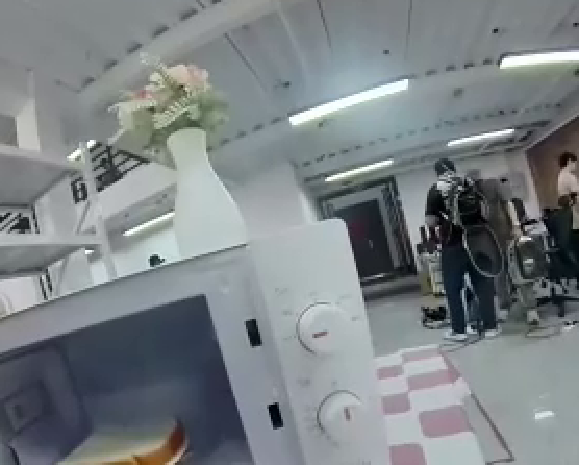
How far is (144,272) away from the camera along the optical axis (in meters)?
0.241

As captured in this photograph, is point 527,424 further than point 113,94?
No

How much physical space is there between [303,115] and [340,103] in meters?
0.381

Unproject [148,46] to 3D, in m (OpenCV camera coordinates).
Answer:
(-0.988, -1.442, 2.205)

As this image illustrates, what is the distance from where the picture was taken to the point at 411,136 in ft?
16.263

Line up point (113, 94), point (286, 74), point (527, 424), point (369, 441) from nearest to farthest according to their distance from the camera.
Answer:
point (369, 441) → point (527, 424) → point (113, 94) → point (286, 74)

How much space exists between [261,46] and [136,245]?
3.729 metres

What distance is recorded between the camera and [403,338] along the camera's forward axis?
305.0 cm

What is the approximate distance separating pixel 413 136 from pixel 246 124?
2.604 meters

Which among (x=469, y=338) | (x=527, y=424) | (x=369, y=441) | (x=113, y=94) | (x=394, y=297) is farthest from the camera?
(x=394, y=297)

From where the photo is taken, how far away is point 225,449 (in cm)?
28.2

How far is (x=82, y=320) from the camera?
0.734 ft

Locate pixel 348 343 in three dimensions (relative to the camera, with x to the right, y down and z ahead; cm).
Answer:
(4.7, 8.3, 23.1)

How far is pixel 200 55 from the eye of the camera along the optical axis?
2572mm

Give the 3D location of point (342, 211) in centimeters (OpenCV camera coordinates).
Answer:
(84.8, -34.5, 520.0)

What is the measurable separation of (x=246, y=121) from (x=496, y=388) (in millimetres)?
3704

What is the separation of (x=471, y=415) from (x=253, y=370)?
180.3 centimetres

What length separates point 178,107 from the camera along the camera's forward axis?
1.366 feet

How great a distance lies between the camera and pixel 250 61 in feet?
9.429

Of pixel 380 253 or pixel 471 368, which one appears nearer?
pixel 471 368

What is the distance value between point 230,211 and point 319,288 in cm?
23.5

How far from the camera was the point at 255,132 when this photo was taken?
4301mm

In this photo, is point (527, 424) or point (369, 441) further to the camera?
point (527, 424)
